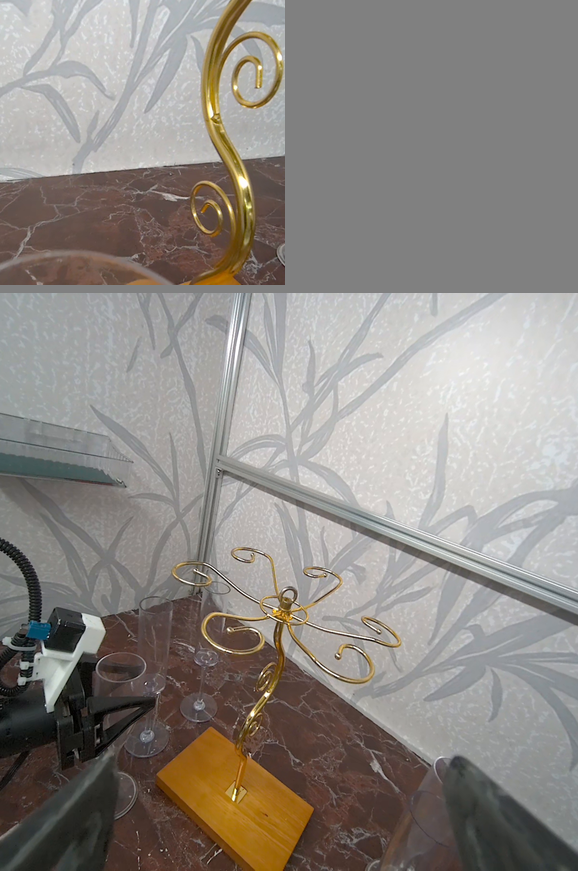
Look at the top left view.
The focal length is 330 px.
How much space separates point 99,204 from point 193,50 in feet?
1.06

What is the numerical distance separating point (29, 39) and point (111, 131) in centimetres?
21.6

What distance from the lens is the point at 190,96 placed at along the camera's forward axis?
2.205 ft

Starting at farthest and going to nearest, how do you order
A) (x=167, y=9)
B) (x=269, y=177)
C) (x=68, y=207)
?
(x=269, y=177) → (x=167, y=9) → (x=68, y=207)

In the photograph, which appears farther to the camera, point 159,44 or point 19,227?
point 159,44

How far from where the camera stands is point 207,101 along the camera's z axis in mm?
219

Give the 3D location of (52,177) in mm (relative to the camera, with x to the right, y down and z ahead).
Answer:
(-156, 57, 545)

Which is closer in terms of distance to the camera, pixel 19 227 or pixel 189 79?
pixel 19 227

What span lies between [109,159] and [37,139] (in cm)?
14.5

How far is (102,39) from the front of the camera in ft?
1.85

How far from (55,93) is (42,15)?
0.12 meters

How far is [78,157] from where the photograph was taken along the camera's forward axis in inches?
24.04

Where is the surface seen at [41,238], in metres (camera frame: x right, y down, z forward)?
(-0.131, 0.115, 0.399)

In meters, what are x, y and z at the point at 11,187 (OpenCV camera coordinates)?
(-0.213, 0.068, 0.500)

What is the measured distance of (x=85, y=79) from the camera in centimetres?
57.0

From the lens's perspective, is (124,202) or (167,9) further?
(167,9)

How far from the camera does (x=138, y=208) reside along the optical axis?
0.50 meters

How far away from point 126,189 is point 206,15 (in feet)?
1.05

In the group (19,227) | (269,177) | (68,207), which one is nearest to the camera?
(19,227)

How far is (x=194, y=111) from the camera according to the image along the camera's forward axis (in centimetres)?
68.8

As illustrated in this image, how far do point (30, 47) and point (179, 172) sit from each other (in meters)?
0.33

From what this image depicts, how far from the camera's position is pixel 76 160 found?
2.000 feet

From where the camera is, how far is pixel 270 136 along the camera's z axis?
786 millimetres
